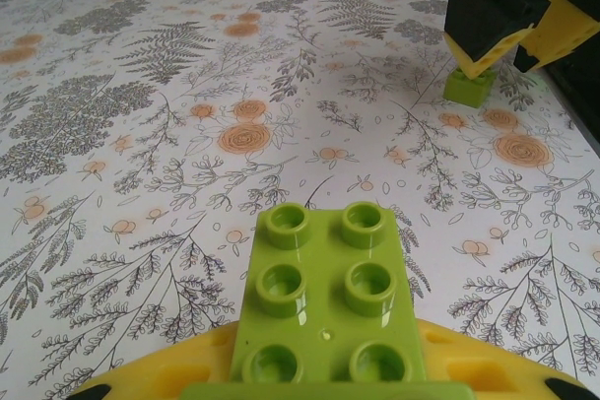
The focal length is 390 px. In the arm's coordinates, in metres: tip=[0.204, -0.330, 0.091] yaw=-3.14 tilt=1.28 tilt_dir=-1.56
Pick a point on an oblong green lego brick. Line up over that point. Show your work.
Oblong green lego brick: at (330, 298)
Going straight down, the gripper lands at: (326, 340)
Error right in the picture ≈ 0.002 m
Error up in the picture ≈ -0.005 m, ignoring height (the point only appears above the landing spot because of the viewpoint)
Picture right, in the arm's axes = (cos(yaw), sin(yaw)) = (cos(-3.14), sin(-3.14)) = (-1.000, -0.002)
Picture up, in the arm's axes = (-sin(yaw), cos(yaw)) = (0.002, -1.000)
Move = error right · picture right + error up · picture up = 0.002 · (-1.000, -0.002) + (-0.005) · (0.002, -1.000) = (-0.002, 0.005) m
New position = tip + move = (0.204, -0.330) + (-0.002, 0.005) = (0.202, -0.325) m
Length of the move = √((-0.002)² + 0.005²) = 0.005 m
Lined up to begin with (within 0.02 m)? 0.005 < 0.02, so yes
